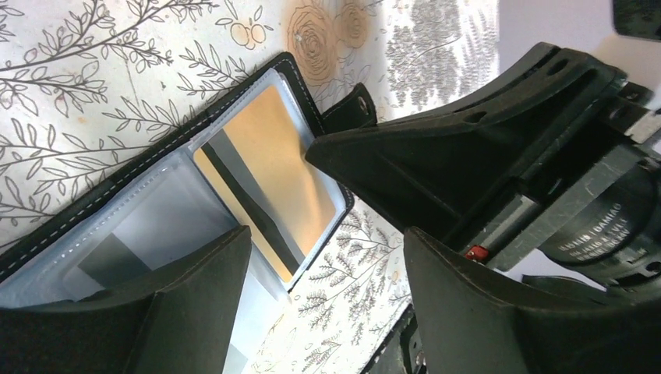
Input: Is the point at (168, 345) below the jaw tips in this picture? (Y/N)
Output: Y.
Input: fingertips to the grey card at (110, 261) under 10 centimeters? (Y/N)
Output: Y.
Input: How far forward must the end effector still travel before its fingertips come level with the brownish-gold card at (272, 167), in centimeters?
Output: 3 centimeters.
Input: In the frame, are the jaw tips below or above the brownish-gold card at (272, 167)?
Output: Below.
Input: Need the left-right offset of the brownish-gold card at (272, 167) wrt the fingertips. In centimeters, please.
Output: Left 3 centimeters.
